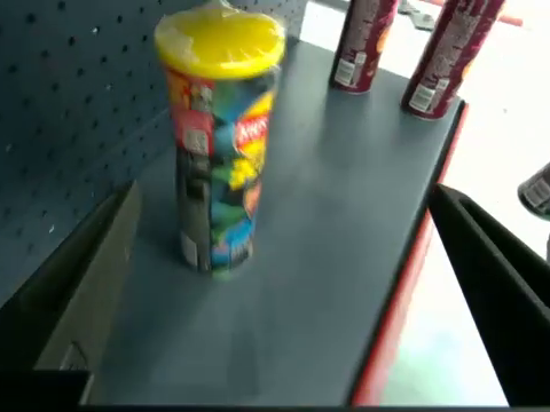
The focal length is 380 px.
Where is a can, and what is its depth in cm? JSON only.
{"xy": [439, 80], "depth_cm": 49.4}
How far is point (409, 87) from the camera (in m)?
0.526
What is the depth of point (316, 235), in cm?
37.6
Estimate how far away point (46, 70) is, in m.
0.277
